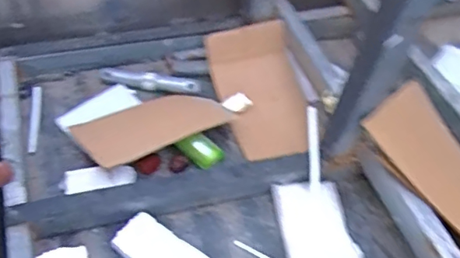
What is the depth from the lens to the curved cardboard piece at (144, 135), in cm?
103.0
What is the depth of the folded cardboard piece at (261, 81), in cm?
116.1
